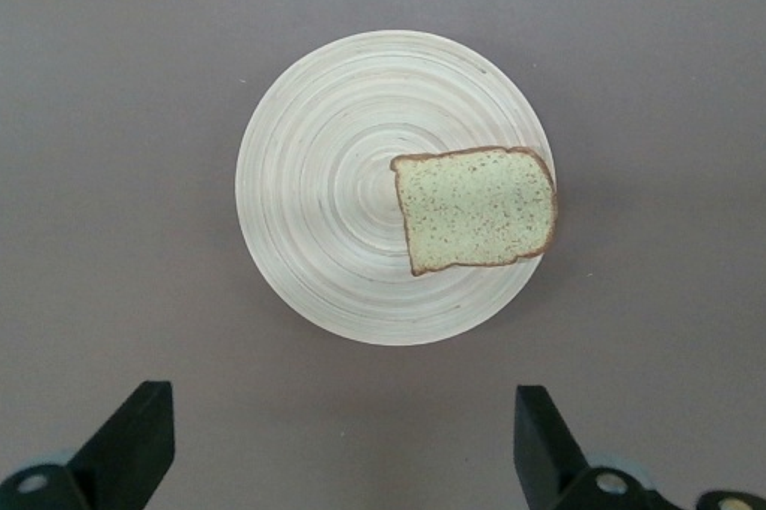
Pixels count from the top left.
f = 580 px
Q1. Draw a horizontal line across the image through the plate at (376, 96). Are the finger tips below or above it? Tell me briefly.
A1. In the image, the finger tips are below the plate at (376, 96).

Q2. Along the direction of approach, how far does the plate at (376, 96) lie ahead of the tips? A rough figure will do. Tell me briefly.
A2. 15 inches ahead.

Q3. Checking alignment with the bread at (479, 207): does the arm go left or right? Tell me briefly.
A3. Right!

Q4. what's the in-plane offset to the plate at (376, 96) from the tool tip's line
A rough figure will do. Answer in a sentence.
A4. Correction is 0 inches right and 4 inches up.

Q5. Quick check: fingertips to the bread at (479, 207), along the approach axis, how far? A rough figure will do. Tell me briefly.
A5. 14 inches ahead.

